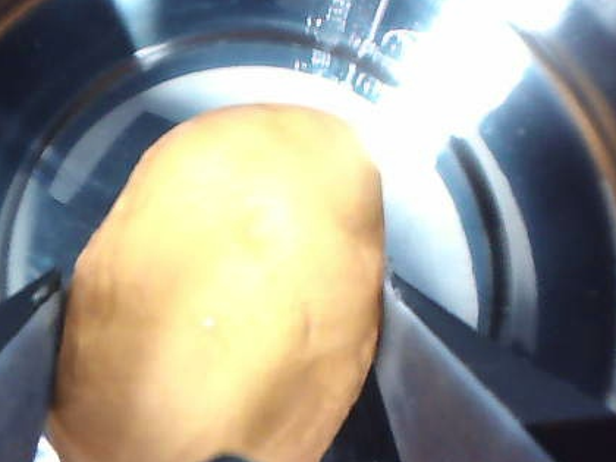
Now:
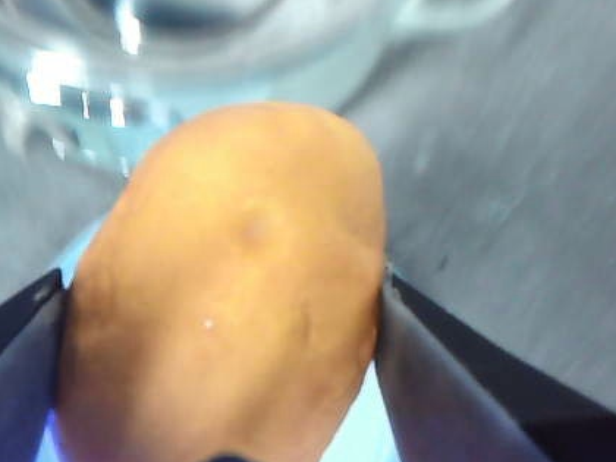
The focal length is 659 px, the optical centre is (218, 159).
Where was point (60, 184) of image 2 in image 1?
out of view
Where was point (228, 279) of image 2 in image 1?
moved
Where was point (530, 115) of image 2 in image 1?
out of view
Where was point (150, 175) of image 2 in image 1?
moved
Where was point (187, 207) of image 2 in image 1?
moved
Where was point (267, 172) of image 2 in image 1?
moved
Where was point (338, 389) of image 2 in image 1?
moved
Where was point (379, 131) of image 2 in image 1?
out of view
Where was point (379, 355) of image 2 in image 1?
on the gripper
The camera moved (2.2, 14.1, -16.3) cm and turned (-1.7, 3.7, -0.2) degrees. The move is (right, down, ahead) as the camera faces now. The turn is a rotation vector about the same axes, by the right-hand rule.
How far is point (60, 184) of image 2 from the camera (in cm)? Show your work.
Match in image 1: out of view, so can't triangulate
Estimated depth ≈ 35.2 cm
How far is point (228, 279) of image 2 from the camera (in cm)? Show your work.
Match in image 1: it moved, so can't triangulate
Estimated depth ≈ 10.2 cm
